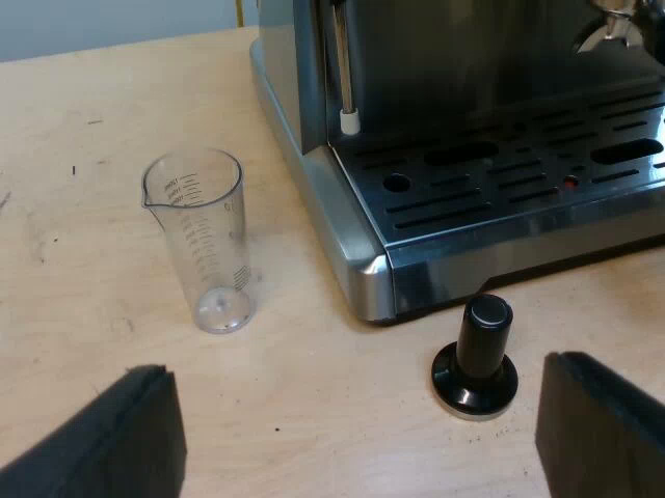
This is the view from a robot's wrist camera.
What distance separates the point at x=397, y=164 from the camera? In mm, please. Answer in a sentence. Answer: The range from the camera to the point at x=397, y=164 is 438 mm.
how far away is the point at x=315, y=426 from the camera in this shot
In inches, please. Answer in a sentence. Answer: Measured from the camera, the point at x=315, y=426 is 14.3 in away.
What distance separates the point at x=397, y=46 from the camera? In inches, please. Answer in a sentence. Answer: The depth of the point at x=397, y=46 is 16.3 in.
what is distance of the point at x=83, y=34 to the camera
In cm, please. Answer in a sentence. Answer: The point at x=83, y=34 is at a depth of 111.9 cm.
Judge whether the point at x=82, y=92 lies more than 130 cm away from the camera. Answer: no
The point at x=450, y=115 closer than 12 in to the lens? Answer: no
